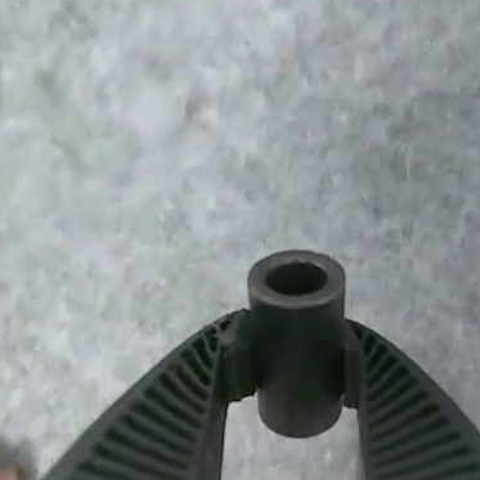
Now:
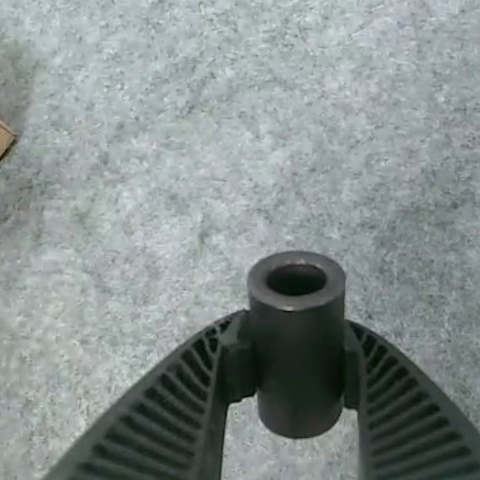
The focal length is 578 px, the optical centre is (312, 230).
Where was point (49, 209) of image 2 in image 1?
[7, 67]
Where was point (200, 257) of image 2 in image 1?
[189, 136]
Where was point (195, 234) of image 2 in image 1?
[183, 108]
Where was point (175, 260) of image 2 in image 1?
[160, 137]
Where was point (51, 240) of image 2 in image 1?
[13, 103]
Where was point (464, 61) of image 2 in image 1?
out of view
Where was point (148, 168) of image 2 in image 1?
[124, 21]
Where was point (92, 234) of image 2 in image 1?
[61, 100]
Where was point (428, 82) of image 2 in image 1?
out of view
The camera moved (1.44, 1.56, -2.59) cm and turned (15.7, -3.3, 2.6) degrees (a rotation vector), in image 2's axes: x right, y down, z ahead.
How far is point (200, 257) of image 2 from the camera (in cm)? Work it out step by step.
In image 1: (189, 136)
Lens distortion: small
Corrected for the turn = (189, 136) rotated by (-15.7, 3.3, -2.6) degrees = (224, 300)
Disparity in y = 300 - 257 = 43 px
Pixels from centre = 300 - 230 = 70 px
Depth = (focal length * move down - pixels from centre * move ahead) / disparity = (578 * 1.56 - 70 * (-2.59)) / 43 = (901.68 - (-181.3)) / 43 = 1082.98 / 43 = 25.2 cm
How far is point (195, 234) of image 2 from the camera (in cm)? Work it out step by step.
In image 1: (183, 108)
Lens distortion: small
Corrected for the turn = (183, 108) rotated by (-15.7, 3.3, -2.6) degrees = (218, 274)
Disparity in y = 274 - 234 = 40 px
Pixels from centre = 274 - 230 = 44 px
Depth = (focal length * move down - pixels from centre * move ahead) / disparity = (578 * 1.56 - 44 * (-2.59)) / 40 = (901.68 - (-113.96)) / 40 = 1015.64 / 40 = 25.4 cm
